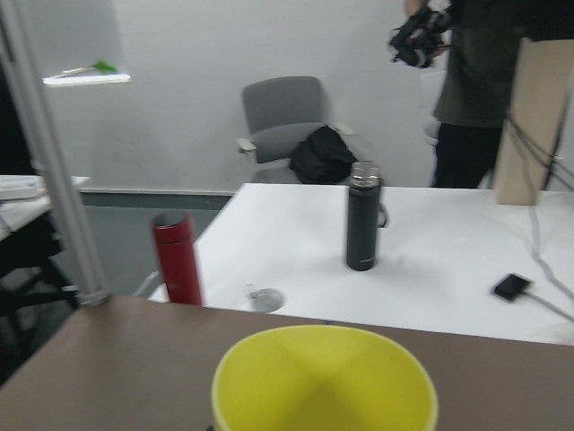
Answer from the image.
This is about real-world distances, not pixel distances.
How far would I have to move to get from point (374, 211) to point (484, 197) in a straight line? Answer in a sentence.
Measured in 3D, the distance from point (374, 211) to point (484, 197) is 41.4 centimeters.
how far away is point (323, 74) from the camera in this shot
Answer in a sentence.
Relative to the camera, point (323, 74) sits at a depth of 207.5 centimeters.
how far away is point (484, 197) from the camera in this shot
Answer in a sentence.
The picture puts point (484, 197) at a depth of 104.4 centimeters.
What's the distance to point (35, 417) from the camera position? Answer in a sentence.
Seen from the camera, point (35, 417) lies at a depth of 52.2 centimeters.
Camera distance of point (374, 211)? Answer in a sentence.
Point (374, 211) lies at roughly 79.5 centimeters from the camera.
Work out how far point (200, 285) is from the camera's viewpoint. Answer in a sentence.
From where the picture was taken, point (200, 285) is about 74.2 centimeters away.
